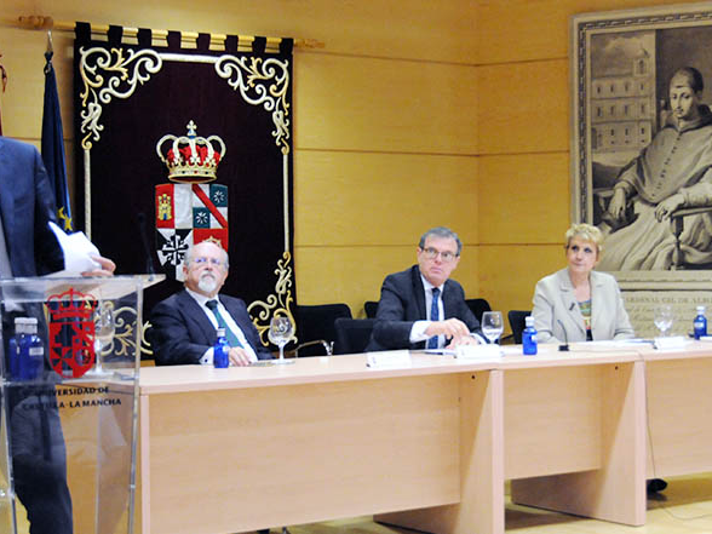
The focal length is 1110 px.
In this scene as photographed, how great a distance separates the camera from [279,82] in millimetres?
6691

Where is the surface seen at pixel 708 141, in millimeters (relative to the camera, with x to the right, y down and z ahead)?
(2169, -774, 6878)

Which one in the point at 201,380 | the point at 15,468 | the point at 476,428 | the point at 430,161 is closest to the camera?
the point at 15,468

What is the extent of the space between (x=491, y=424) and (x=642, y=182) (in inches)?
132

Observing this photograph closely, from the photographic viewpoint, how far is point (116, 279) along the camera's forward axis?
8.24 feet

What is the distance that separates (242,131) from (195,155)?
0.42 meters

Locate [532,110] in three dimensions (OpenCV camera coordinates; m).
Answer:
(1.17, -1.04, 7.41)

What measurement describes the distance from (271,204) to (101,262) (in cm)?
393

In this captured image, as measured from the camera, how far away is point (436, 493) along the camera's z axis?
425cm

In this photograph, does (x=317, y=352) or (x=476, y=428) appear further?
(x=317, y=352)

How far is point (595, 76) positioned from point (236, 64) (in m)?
2.33

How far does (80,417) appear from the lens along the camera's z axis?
247cm

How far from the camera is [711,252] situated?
271 inches

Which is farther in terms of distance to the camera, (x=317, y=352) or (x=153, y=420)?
(x=317, y=352)

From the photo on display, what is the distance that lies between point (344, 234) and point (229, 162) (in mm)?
975

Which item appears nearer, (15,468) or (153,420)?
(15,468)

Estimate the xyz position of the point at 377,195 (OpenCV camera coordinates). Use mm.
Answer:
(137, -465, 7212)

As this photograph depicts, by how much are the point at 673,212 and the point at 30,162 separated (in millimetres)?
5068

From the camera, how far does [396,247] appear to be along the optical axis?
7.29 meters

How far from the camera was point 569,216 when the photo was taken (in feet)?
23.9

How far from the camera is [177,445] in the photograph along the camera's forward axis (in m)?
3.64

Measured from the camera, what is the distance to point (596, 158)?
23.6 ft

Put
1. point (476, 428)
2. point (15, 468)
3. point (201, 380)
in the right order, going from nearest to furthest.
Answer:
point (15, 468)
point (201, 380)
point (476, 428)
